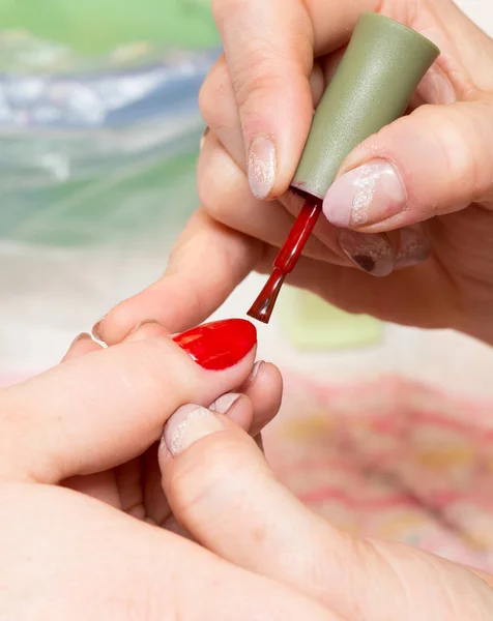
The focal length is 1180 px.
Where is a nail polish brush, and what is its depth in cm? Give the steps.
Position in the image: (350, 124)
Endpoints: (251, 314), (403, 25)
Span in the image = √((403 - 251)² + (314 - 25)²) = 327 px
Actual span ≈ 6.2 cm
Depth = focal length · actual span / span in the image = 1180 · 6.2 / 327 = 22.4 cm
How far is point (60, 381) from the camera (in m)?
0.209
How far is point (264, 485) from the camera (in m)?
0.199
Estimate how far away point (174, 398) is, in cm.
21.5
